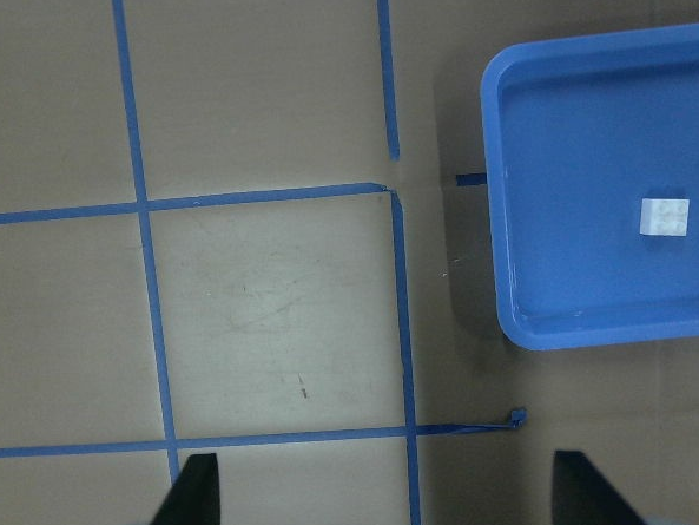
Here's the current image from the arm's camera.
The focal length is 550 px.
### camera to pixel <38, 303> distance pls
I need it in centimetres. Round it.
approx. 53 centimetres

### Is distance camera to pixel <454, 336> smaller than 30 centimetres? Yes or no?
no

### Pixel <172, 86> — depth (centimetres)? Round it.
approx. 50 centimetres

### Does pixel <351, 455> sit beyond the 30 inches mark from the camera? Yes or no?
no

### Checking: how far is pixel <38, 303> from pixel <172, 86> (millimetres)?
approx. 249 millimetres

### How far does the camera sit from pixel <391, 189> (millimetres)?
approx. 509 millimetres

